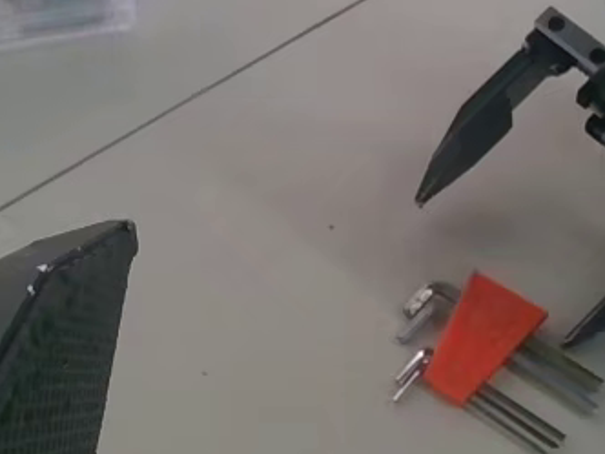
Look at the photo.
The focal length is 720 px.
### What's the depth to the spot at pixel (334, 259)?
10.6 inches

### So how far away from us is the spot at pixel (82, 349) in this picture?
3.3 inches

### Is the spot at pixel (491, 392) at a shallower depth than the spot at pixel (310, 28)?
yes

